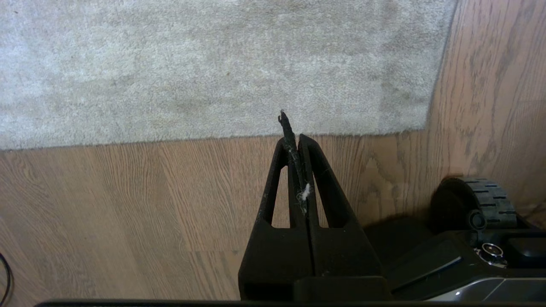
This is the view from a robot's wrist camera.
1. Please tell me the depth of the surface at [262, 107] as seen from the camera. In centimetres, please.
approx. 46.9 centimetres
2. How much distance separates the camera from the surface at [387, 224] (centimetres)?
approx. 57.9 centimetres
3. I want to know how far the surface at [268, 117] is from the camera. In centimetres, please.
approx. 47.7 centimetres
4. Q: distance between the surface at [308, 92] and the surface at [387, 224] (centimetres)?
approx. 32.8 centimetres
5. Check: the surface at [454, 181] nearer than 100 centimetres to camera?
yes
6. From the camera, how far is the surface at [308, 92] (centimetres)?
approx. 45.4 centimetres
